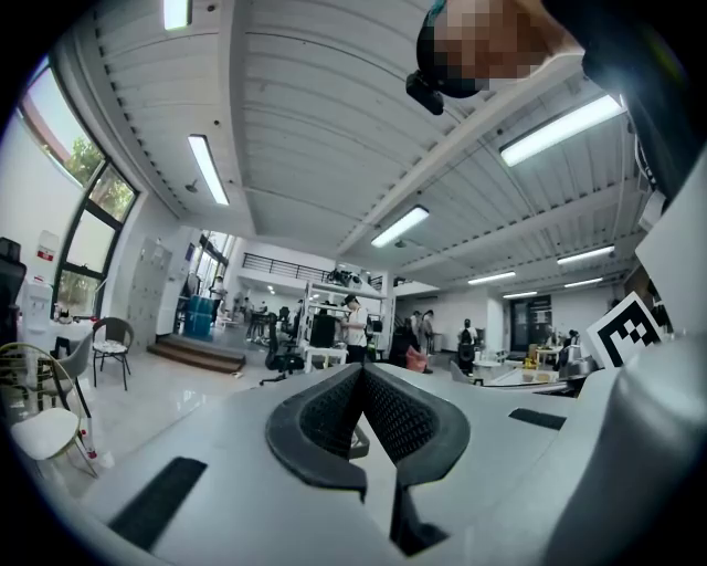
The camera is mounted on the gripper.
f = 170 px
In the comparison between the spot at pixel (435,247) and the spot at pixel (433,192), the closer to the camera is the spot at pixel (433,192).
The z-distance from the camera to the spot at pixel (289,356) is 2.21 metres.
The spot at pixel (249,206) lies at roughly 2.20 metres from the camera.
